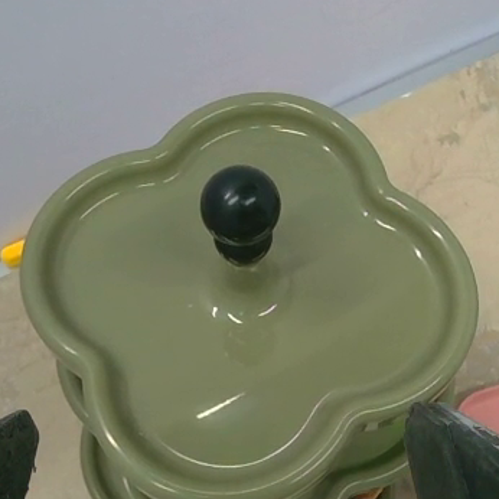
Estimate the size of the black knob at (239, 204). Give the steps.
Physical size ≈ 3.7 cm
Edge pixels: (222, 170), (264, 254)
Size in the image = √((264 − 222)² + (254 − 170)²) = 94 px
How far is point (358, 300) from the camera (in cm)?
28.2
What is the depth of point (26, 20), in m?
0.42
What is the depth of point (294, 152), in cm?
31.2
